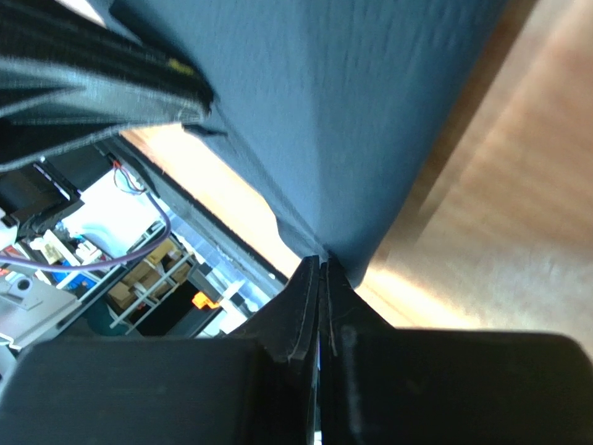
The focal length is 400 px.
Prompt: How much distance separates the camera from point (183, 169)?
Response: About 30.8 centimeters.

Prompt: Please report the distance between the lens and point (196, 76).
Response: About 12.9 centimeters.

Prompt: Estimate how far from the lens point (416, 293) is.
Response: About 14.2 centimeters.

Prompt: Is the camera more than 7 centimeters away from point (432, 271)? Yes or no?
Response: Yes.

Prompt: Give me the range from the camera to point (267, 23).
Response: About 8.4 centimeters.

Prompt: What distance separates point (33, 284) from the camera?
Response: About 104.4 centimeters.

